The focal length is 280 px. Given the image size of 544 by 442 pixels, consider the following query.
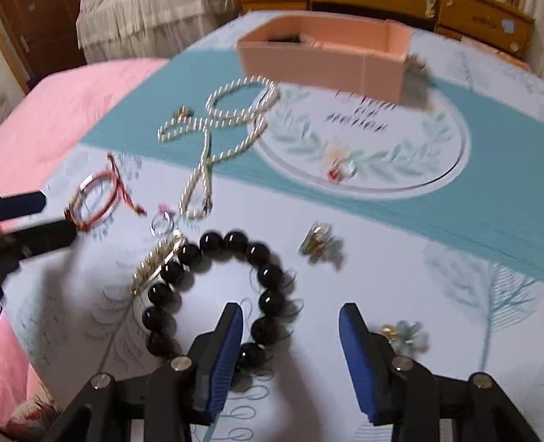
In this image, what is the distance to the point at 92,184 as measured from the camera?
0.236m

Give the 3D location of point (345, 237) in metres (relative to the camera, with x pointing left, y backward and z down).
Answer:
(-0.044, -0.163, 0.010)

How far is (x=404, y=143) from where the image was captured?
199 mm

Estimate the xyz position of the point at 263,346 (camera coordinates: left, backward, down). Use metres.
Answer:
(0.005, -0.135, 0.065)

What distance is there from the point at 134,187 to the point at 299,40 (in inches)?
10.14

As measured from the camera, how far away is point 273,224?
17.5 centimetres

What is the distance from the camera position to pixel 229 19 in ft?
3.571

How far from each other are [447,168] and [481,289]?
9.8cm

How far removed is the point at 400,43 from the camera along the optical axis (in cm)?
25.9

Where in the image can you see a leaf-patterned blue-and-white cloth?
[518, 242]

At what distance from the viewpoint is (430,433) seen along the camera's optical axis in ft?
0.140

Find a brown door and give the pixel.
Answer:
(38, 9)

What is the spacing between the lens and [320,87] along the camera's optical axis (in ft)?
0.834

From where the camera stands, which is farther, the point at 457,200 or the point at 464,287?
the point at 457,200

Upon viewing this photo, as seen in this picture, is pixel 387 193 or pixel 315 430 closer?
pixel 315 430

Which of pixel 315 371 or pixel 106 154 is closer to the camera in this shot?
pixel 315 371

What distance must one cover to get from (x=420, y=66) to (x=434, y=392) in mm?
296

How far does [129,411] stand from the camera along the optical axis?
0.192 ft

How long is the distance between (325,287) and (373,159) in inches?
4.12
